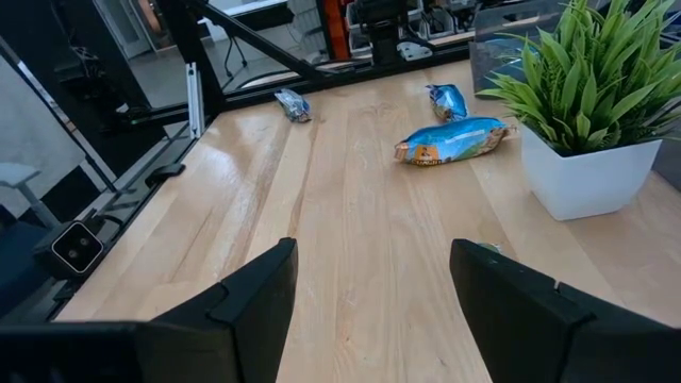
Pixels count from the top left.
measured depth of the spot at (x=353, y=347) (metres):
0.235
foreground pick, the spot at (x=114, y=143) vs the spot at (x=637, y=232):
spot at (x=637, y=232)
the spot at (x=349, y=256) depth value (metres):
0.304
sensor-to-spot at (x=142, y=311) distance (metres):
0.308
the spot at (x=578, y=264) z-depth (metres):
0.246
